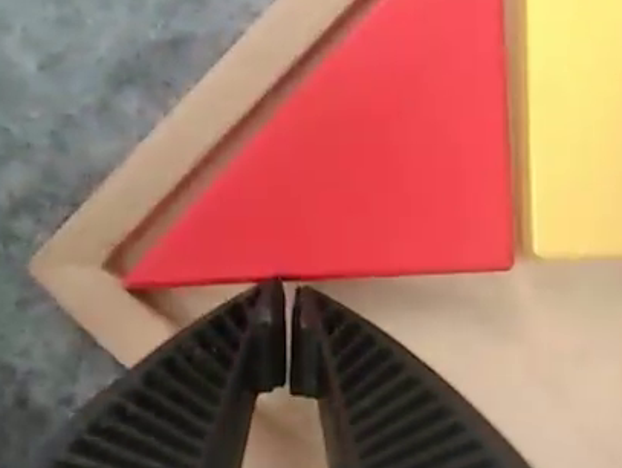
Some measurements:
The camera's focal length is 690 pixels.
the camera and the red triangle at (387, 164) more than 23 centimeters apart? Return a boolean. -> False
Camera distance of the square wooden tray at (570, 361)? -> I'd say 13.0 centimeters.
What is the distance between the camera and point (502, 331)? -> Close to 13.1 centimeters.
Please tell me the depth of point (567, 393) as seen from the camera. -> I'd estimate 13.1 centimeters.
Please report how much more distance separates the camera from point (463, 328) than from point (106, 432). -> Point (463, 328) sits 3.9 centimeters further back.
How far is point (80, 455) from where the picture was taken? -> Close to 8.8 centimeters.
Tell me the distance from the viewpoint to point (257, 9). -> It's roughly 12.8 centimeters from the lens.
At what distance from the camera does point (405, 181) appear? -> 12.2 centimeters from the camera.
